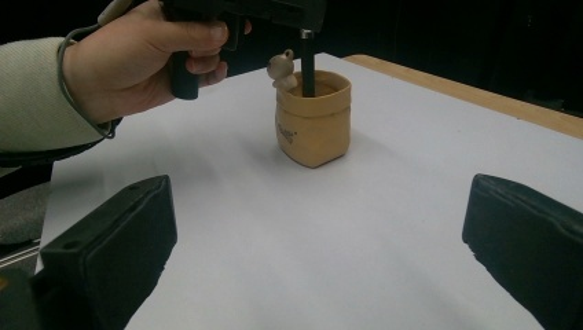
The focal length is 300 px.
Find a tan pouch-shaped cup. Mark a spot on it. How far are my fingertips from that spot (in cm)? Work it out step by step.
Where the fingertips would meet: at (314, 182), depth ≈ 11.2 cm
Tan pouch-shaped cup: at (312, 118), depth ≈ 27.7 cm
Ahead = object depth - fingertip depth = 27.7 - 11.2 = 16.5 cm
Right of the fingertips ≈ 1.1 cm
Down from the fingertips ≈ -4.9 cm
Distance = √(ahead² + right² + down²) = √(16.5² + 1.1² + (-4.9)²) = 17.2 cm
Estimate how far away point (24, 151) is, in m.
0.268
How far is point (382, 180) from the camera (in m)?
0.284
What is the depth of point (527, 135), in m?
0.328
